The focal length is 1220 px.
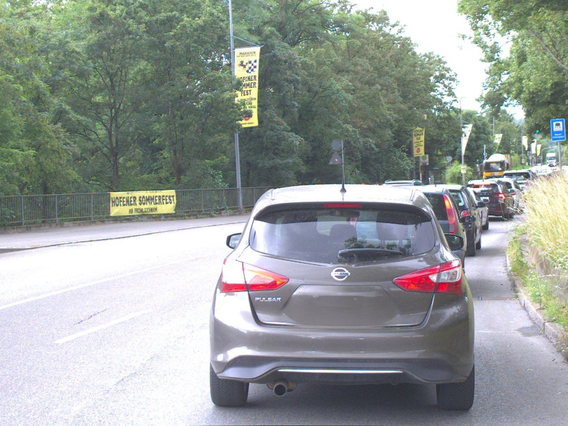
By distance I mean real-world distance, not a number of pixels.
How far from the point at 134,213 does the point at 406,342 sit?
39.8 metres

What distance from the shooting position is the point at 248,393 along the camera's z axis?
801cm

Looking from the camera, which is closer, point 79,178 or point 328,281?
point 328,281

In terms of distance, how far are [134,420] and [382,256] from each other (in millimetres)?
1933

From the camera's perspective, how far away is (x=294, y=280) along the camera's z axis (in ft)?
25.3

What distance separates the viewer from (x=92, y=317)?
13891 mm

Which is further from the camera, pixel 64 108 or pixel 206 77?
pixel 206 77

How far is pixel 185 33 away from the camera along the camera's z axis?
50750mm

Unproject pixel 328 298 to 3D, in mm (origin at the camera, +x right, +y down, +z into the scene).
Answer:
(278, 530, 7635)

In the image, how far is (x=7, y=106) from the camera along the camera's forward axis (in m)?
41.3

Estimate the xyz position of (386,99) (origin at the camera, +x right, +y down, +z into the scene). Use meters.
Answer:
(6.42, -7.10, 76.55)

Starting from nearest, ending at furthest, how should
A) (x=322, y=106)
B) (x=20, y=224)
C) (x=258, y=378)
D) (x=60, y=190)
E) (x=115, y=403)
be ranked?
(x=258, y=378) < (x=115, y=403) < (x=20, y=224) < (x=60, y=190) < (x=322, y=106)

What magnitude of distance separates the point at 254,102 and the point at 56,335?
1587 inches

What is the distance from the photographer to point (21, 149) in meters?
39.2

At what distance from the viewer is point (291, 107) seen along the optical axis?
64.1 metres

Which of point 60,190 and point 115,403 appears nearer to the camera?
point 115,403

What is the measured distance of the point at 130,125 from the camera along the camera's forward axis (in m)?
52.0

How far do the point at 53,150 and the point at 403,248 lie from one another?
123 feet

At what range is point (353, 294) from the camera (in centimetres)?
756

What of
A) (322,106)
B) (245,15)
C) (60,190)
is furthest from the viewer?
(322,106)

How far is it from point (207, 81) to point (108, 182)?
20.3 feet

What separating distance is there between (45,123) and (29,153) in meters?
5.15

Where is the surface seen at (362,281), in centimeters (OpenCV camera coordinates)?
(49, 43, 762)
